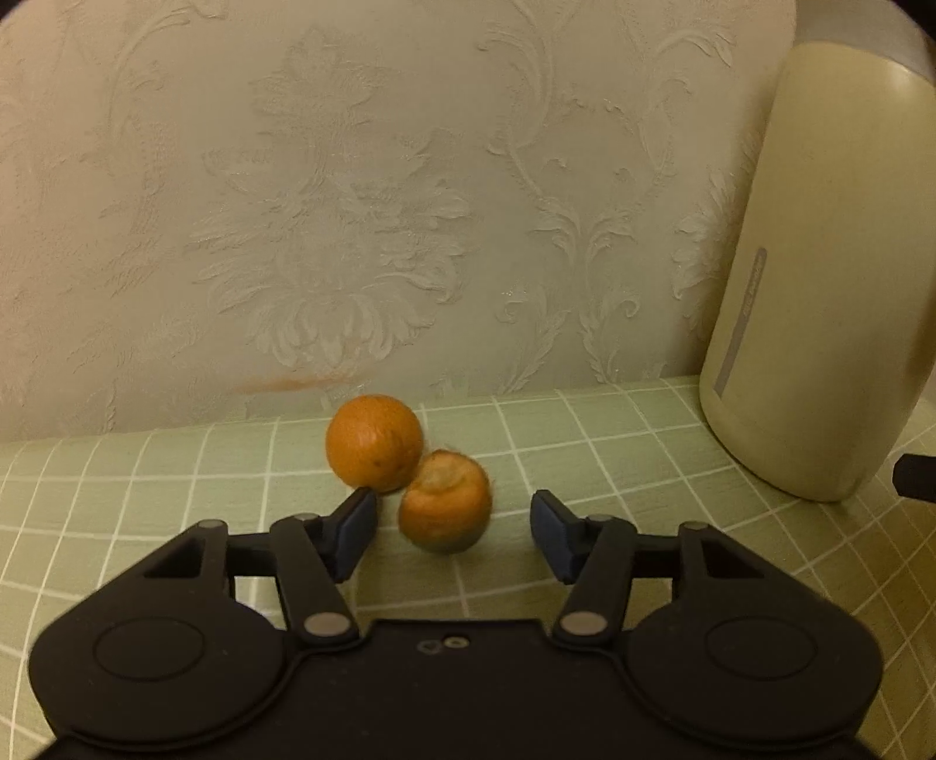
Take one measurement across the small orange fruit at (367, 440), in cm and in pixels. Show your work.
Real span ≈ 3.6 cm
Opposite edges: (325, 432), (421, 451)
Span in the image = √((421 − 325)² + (451 − 432)²) = 98 px
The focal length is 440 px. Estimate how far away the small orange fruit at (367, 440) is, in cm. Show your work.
Distance from the camera = focal length × real span ÷ span in the image = 440 × 3.6 ÷ 98 = 16.2 cm
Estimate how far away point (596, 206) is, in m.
0.201
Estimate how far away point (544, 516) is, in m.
0.124
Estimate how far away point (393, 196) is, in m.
0.182
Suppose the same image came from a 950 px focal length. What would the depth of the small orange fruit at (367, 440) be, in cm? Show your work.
Distance from the camera = focal length × real span ÷ span in the image = 950 × 3.6 ÷ 98 = 34.9 cm
